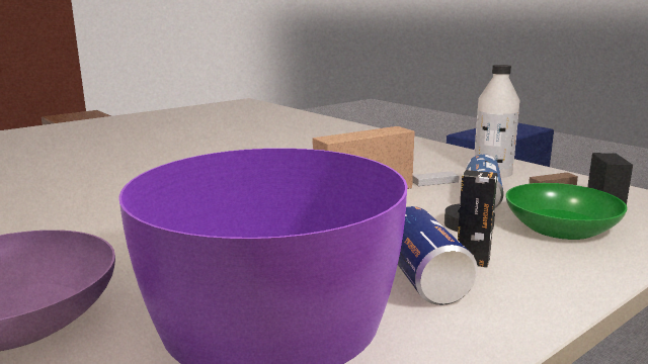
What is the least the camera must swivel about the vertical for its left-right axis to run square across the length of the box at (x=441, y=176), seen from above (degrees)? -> approximately 74 deg
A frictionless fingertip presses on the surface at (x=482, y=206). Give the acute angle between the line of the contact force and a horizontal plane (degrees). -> approximately 0 deg
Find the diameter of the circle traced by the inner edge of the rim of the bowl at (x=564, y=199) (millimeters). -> approximately 145 mm
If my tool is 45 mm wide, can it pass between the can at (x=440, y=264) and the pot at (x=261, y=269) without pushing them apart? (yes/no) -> no
